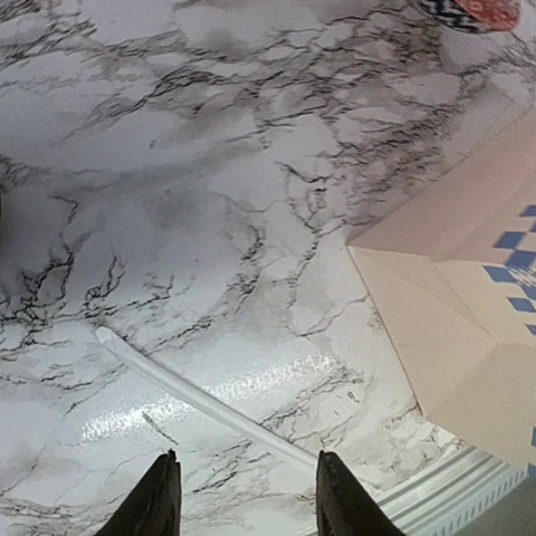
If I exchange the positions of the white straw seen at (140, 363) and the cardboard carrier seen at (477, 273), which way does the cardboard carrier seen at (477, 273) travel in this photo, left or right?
Left
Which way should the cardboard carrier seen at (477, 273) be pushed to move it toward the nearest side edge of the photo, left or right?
Right
